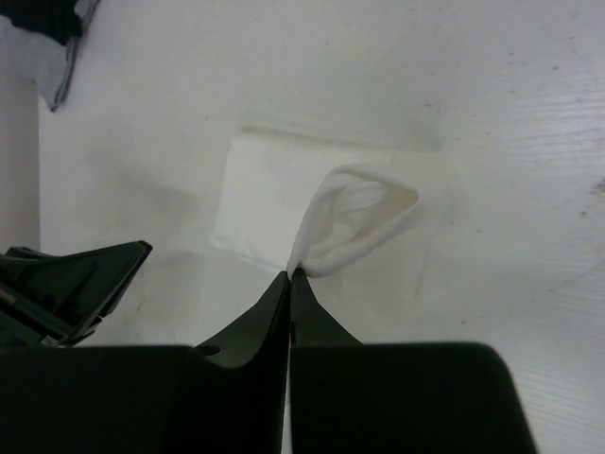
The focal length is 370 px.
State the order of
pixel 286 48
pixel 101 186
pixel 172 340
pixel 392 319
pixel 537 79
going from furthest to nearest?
pixel 101 186 > pixel 172 340 > pixel 286 48 > pixel 392 319 > pixel 537 79

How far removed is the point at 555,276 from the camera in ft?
0.740

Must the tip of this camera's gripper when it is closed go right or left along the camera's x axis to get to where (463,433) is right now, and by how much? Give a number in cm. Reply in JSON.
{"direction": "right", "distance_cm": 1.8}

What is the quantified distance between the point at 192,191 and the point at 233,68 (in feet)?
0.434

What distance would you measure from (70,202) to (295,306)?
561mm

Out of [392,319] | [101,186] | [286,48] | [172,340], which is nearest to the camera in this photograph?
[392,319]

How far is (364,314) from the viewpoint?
296 millimetres

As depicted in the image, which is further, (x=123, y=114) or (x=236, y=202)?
(x=123, y=114)

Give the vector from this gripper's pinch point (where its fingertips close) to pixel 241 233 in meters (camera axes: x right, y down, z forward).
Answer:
(-0.052, -0.017, 0.188)

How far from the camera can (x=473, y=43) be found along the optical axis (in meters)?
0.244

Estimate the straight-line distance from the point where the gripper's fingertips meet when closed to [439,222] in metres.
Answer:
0.152

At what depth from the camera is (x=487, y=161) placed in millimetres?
243

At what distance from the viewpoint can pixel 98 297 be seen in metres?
0.298

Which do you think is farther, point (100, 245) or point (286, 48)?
point (100, 245)

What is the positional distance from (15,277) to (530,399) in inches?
14.82

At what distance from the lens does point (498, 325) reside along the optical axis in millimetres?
244

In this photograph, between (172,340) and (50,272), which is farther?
(172,340)

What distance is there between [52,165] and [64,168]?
38mm

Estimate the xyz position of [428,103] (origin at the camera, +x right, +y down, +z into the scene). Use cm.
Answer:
(8.8, -9.0, 26.1)

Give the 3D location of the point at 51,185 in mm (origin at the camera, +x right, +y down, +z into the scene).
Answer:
(-395, -70, 574)

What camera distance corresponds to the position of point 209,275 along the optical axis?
39.1 centimetres

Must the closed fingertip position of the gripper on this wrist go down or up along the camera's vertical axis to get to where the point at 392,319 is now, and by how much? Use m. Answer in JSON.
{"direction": "down", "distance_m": 0.049}

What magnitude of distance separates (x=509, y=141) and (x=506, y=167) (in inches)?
0.66

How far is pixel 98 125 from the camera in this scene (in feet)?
1.615

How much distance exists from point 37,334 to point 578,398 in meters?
0.369

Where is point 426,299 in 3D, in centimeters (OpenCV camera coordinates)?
(8.9, 5.0, 26.9)

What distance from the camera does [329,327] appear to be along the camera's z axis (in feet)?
0.292
